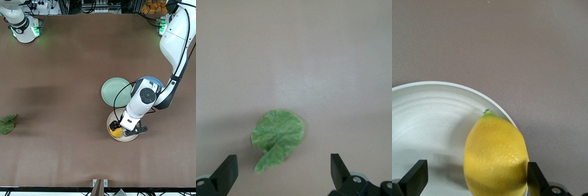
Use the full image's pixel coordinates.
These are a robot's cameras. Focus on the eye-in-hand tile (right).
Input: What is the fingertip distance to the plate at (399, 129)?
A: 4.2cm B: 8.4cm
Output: B: 8.4cm
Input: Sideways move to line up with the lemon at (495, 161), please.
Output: 1.6cm to the right
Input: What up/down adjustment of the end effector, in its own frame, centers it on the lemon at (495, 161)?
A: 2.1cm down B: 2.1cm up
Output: B: 2.1cm up
